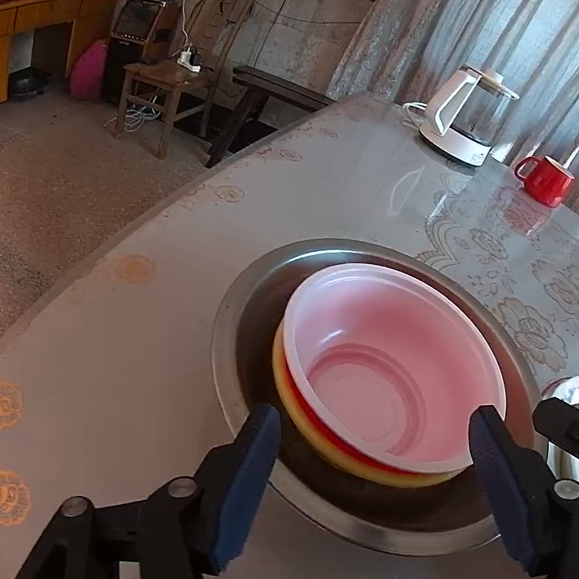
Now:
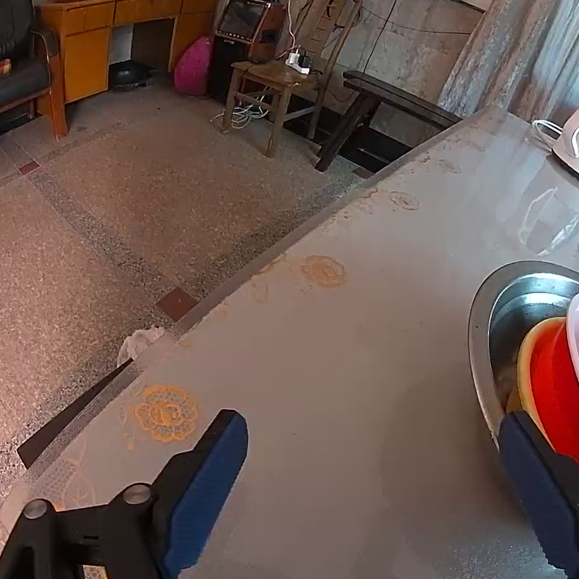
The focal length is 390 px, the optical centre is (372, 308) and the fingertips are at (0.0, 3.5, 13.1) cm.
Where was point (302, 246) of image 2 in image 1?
[121, 247]
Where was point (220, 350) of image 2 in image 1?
[40, 349]
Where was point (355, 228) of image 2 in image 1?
[172, 226]
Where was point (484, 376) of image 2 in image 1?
[224, 364]
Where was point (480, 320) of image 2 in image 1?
[232, 304]
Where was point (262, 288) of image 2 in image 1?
[80, 290]
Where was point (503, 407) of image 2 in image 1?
[245, 399]
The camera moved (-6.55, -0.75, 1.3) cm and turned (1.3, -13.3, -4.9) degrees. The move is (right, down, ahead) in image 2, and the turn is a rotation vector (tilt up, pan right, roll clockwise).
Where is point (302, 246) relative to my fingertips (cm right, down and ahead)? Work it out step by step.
Match in image 1: (121, 247)
Lens distortion: too large to triangulate
Estimated depth ≈ 23.5 cm
Right of the camera = (x - centre x) · depth / focal length = (302 - 372) · 23.5 / 390 = -4.2 cm
Down from the camera = (y - centre y) · depth / focal length = (246 - 308) · 23.5 / 390 = -3.7 cm
Offset = (right, down, depth) - fingertips = (-4.2, -3.7, 23.5) - (0.0, 3.5, 13.1) = (-4.2, -7.2, 10.4) cm
Between the fingers? no
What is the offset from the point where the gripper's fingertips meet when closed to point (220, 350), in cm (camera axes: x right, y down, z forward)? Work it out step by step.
Match in image 1: (40, 349)
Lens distortion: too large to triangulate
Estimated depth ≈ 16.9 cm
Right of the camera ≈ -7.0 cm
Down from the camera ≈ 2.0 cm
Offset = (right, down, depth) - fingertips = (-7.0, 2.0, 16.9) - (0.0, 3.5, 13.1) = (-7.0, -1.5, 3.8) cm
Between the fingers? no
